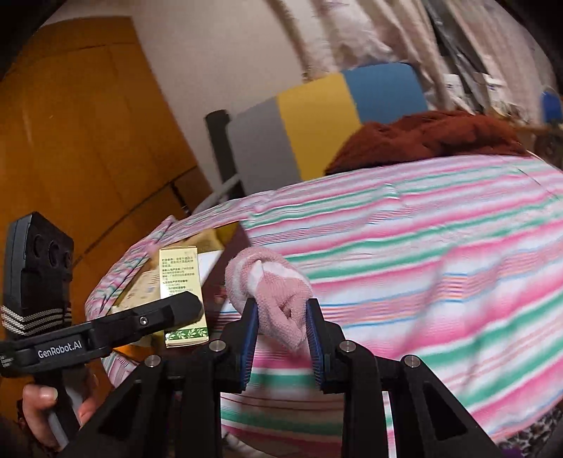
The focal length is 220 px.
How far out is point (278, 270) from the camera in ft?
0.42

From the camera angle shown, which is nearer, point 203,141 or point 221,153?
point 221,153

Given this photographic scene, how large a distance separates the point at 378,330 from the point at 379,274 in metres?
0.07

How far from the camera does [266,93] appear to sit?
112.4 centimetres

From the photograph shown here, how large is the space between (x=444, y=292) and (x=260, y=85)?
4.748ft

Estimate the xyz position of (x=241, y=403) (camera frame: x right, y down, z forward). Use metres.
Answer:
(-0.036, 0.146, 0.162)

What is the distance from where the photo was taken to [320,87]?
33.61 inches

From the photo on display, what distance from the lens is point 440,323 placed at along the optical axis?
0.14m

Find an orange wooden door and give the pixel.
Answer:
(70, 141)

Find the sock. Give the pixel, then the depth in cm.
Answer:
(271,292), 11.7 cm

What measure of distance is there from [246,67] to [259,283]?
1.50 metres

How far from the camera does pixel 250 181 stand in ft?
4.04

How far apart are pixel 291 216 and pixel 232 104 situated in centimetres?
125.2

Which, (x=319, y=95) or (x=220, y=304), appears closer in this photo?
(x=220, y=304)

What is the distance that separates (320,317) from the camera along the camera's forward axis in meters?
0.10

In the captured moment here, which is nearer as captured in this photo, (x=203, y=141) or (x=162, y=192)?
(x=162, y=192)

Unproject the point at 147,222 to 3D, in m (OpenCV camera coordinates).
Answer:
(-0.811, -0.149, 1.136)

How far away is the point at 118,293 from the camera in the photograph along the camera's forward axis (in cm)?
51.4

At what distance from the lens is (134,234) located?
104.8 centimetres
